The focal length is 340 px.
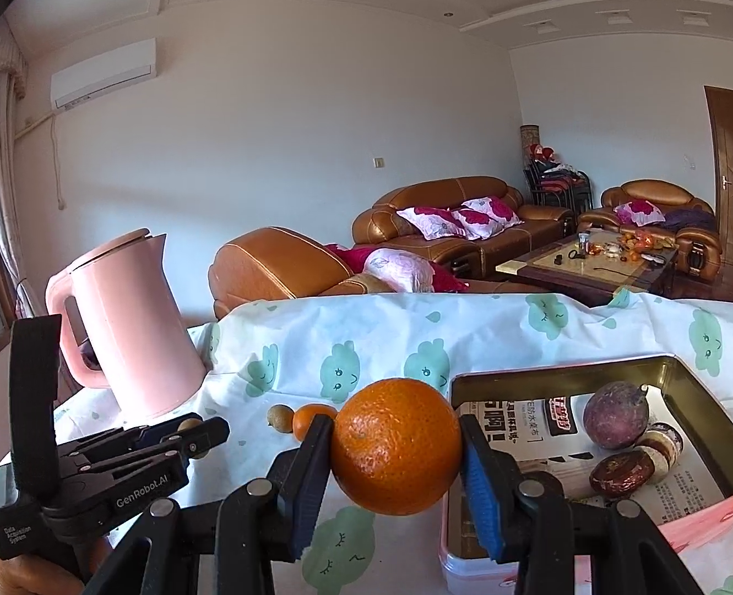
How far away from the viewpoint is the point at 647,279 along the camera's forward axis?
46.16 inches

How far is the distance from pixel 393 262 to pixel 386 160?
182.7 centimetres

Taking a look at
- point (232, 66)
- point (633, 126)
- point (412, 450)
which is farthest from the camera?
point (633, 126)

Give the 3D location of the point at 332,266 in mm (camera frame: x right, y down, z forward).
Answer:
(-127, -117, 1276)

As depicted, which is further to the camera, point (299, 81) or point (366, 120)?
point (366, 120)

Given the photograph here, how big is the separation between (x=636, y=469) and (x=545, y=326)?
0.524 feet

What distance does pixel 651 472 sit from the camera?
0.399 ft

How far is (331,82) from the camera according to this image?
244.7 centimetres

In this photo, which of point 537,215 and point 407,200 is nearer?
point 407,200

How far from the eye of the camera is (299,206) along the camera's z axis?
8.267ft

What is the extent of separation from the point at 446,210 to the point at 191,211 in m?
1.983

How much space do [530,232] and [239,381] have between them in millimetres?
2849

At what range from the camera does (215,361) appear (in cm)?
42.4

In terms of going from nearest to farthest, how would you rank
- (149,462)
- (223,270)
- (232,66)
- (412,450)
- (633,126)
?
(412,450), (149,462), (223,270), (232,66), (633,126)

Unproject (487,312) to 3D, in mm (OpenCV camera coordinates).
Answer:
(111, 12, 300)

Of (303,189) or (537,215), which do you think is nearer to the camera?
(303,189)

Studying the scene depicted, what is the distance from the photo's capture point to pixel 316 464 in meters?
0.087

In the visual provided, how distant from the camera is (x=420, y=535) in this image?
16.2 centimetres

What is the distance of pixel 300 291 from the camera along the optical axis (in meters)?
1.177

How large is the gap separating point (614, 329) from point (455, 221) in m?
2.381

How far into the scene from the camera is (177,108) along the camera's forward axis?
184.5 cm

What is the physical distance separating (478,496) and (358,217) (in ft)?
9.127

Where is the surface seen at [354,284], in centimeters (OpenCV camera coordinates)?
(-4.1, -4.7, 121.0)
